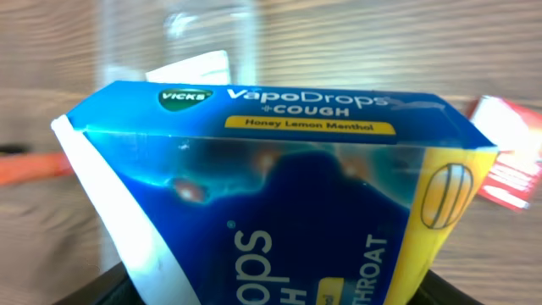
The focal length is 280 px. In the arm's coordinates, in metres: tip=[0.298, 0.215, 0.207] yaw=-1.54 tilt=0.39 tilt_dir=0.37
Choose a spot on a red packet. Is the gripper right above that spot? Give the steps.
Red packet: pixel (509, 123)
Spot straight below the gripper: (267, 252)
Gap right in the picture ≈ 0.194 m
Gap up in the picture ≈ 0.052 m
Picture right, in the arm's axes = (cos(yaw), sin(yaw)) = (cos(-1.54), sin(-1.54)) = (0.031, -1.000)
Picture up, in the arm's axes = (-sin(yaw), cos(yaw)) = (1.000, 0.031)
Move = gap right × picture right + gap up × picture up = 0.194 × (0.031, -1.000) + 0.052 × (1.000, 0.031) = (0.058, -0.192) m
New position = tip + move = (0.298, 0.215) + (0.058, -0.192) = (0.356, 0.023) m
Length of the move = √(0.058² + (-0.192)²) = 0.201 m
Lined up (within 0.02 m)? 0.201 ≥ 0.02, so no
